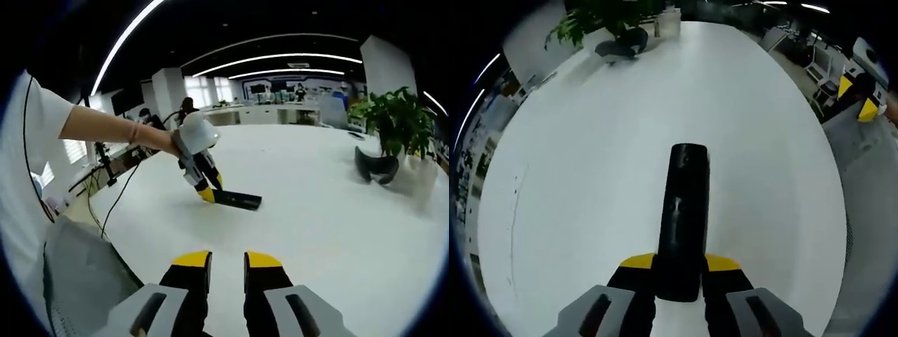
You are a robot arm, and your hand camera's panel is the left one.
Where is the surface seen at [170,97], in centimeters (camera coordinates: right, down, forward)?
(-104.2, -153.1, 235.0)

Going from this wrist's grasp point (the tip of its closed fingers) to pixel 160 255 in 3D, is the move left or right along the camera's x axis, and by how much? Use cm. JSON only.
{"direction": "left", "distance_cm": 14.1}

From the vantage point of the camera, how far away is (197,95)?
3703 millimetres

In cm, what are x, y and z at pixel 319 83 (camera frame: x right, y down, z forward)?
(293.8, -297.6, 320.6)

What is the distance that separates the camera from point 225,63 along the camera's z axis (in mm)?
3092

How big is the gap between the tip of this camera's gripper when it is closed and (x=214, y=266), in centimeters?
13.2

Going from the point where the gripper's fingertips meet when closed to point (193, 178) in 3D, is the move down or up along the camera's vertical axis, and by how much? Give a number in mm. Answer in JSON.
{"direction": "up", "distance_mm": 55}

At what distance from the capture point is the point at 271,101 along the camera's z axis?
11.723 feet

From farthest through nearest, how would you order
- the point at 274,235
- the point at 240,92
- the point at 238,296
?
the point at 240,92
the point at 274,235
the point at 238,296

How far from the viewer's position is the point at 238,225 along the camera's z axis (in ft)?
0.950

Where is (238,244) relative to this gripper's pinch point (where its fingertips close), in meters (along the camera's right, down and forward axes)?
(0.013, 0.065, 0.121)

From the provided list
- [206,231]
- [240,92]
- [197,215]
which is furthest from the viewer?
[240,92]

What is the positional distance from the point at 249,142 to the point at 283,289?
27.66 inches

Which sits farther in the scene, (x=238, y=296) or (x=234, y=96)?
(x=234, y=96)

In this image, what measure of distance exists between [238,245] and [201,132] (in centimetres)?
21.7

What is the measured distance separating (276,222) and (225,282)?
15.2cm

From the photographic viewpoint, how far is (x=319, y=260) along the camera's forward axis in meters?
0.179

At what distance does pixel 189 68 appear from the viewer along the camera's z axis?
10.247 feet

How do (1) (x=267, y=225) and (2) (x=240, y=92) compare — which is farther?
(2) (x=240, y=92)

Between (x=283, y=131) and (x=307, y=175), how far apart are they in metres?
0.508

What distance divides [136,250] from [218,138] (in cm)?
30.3

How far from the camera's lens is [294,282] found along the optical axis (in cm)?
16.4

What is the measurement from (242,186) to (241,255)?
0.211 meters

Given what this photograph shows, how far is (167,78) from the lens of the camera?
2198 millimetres

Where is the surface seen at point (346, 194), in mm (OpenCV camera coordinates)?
(307, 40, 283)

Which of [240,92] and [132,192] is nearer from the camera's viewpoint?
[132,192]

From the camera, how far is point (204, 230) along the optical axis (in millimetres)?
292
